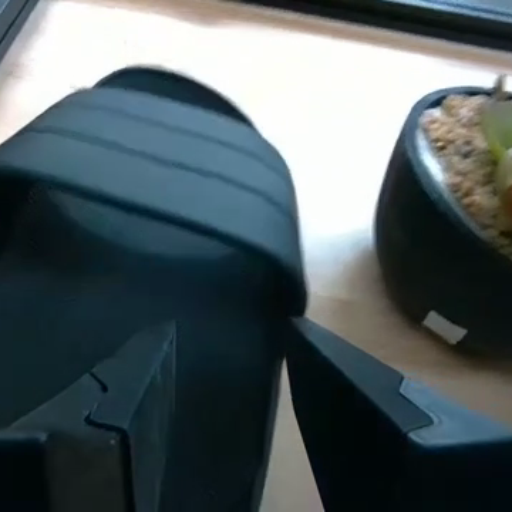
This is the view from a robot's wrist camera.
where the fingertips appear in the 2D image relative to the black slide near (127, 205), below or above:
below
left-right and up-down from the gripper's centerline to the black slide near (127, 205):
26 mm left; 31 mm up
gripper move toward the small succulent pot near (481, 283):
71 mm right; 4 mm up; 24 mm forward
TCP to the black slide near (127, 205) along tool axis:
7 mm
